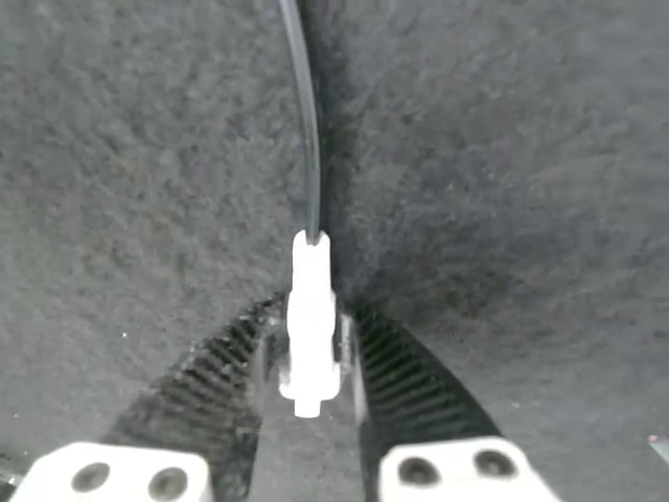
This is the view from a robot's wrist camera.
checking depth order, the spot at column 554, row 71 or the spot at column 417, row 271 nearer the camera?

spot at column 554, row 71

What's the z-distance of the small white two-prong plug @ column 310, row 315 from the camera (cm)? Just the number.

10.7

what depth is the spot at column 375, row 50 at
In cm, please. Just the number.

7.8

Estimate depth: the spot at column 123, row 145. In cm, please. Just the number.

9.8

